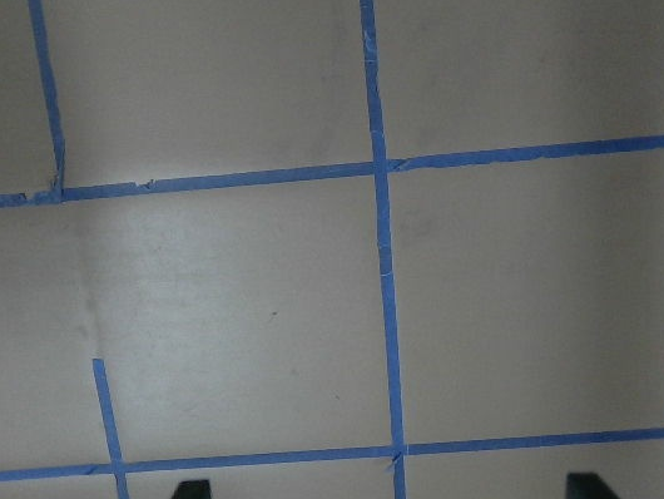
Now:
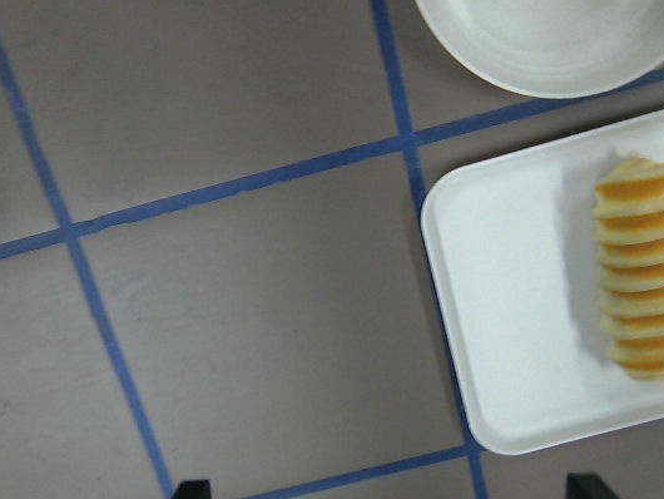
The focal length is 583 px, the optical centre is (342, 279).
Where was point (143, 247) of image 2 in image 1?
[441, 191]
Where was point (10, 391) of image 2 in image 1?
[283, 303]
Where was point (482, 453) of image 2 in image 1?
out of view
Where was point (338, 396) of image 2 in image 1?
[575, 360]
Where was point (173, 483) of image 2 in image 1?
[403, 415]
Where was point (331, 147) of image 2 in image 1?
[630, 131]
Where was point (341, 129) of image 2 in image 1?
[643, 117]
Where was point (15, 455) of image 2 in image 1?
[267, 364]
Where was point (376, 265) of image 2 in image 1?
[641, 243]
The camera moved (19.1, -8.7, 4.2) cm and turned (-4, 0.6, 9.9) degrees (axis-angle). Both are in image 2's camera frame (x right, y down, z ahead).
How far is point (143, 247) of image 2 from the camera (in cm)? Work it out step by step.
In image 1: (441, 191)
Lens distortion: small
Without the rotation = (441, 191) rotated by (4, -0.6, -9.9) degrees = (416, 134)
Parallax in x = 416 − 143 = 273 px
Pixels from centre = 416 − 342 = 74 px
Depth = (focal length × move right − pixels from centre × move ahead) ÷ parallax = (583 × 19.1 − 74 × 4.2) ÷ 273 = (11135.3 − 310.8) ÷ 273 = 10824.5 ÷ 273 = 39.7 cm
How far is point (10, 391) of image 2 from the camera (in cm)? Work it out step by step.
In image 1: (283, 303)
Lens distortion: small
Without the rotation = (283, 303) rotated by (4, -0.6, -9.9) degrees = (278, 273)
Parallax in x = 278 − 10 = 268 px
Pixels from centre = 278 − 342 = -64 px
Depth = (focal length × move right − pixels from centre × move ahead) ÷ parallax = (583 × 19.1 − (-64) × 4.2) ÷ 268 = (11135.3 − (-268.8)) ÷ 268 = 11404.1 ÷ 268 = 42.6 cm
